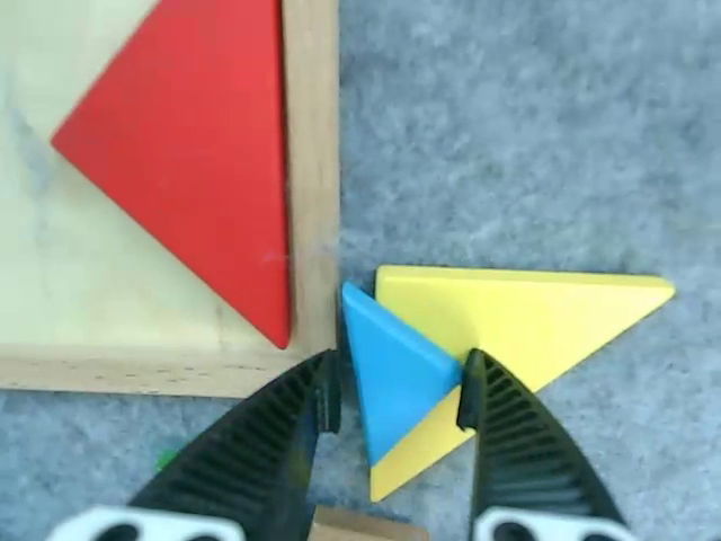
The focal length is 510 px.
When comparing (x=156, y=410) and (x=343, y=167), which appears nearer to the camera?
(x=343, y=167)

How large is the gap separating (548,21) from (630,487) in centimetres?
12.3

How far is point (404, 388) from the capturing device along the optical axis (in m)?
0.119

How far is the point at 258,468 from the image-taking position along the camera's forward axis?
0.284 feet

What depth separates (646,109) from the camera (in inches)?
4.23

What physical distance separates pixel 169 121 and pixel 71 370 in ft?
0.228

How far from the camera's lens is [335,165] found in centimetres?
10.9

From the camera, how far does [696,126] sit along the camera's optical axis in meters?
0.108

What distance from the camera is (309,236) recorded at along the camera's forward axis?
0.373 ft

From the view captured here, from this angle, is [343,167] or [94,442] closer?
[343,167]

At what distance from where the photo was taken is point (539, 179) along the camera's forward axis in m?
0.114

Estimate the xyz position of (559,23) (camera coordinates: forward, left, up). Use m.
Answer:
(0.103, -0.037, 0.050)

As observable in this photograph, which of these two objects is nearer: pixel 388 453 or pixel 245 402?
pixel 245 402

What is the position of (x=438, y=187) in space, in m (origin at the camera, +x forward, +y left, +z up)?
(0.116, -0.015, 0.019)

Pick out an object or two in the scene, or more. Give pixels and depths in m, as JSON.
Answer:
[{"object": "small light blue triangle", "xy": [394, 366], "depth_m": 0.117}, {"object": "yellow triangle", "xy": [530, 310], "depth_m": 0.114}]

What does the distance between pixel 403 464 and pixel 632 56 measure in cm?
10.8

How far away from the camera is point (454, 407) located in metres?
0.126

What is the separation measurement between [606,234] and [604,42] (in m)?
0.041
